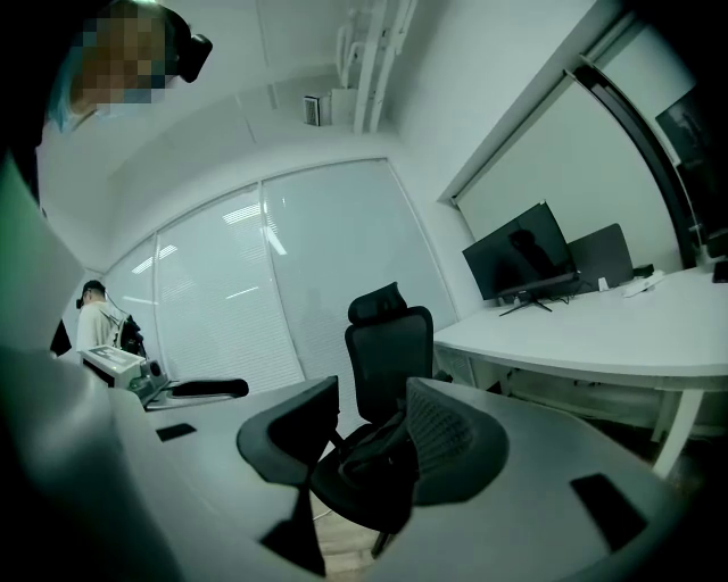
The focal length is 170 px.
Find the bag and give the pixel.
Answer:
(361, 445)

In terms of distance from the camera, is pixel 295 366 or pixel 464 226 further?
pixel 464 226

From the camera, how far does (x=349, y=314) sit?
0.978m

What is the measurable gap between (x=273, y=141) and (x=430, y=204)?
176.0cm

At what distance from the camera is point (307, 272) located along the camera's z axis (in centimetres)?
115.9

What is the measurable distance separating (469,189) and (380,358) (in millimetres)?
1529

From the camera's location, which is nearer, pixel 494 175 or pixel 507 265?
pixel 507 265

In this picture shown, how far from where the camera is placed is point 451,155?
109.9 centimetres

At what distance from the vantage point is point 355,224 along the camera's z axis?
1.287 metres

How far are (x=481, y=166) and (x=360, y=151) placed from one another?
1.149 meters

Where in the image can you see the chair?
(390, 342)

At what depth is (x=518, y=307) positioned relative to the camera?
858mm

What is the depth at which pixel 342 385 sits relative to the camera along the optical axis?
105.2cm

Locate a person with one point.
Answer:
(93, 321)

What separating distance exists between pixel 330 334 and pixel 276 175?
1.438m

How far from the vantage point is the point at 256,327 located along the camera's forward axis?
3.382 ft

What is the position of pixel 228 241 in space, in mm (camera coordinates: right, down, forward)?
(-1073, -386, 1103)

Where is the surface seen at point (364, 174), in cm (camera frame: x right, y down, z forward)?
(-1.4, -107.5, 140.9)

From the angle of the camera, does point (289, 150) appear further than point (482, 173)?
Yes

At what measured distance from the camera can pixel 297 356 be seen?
1045 mm
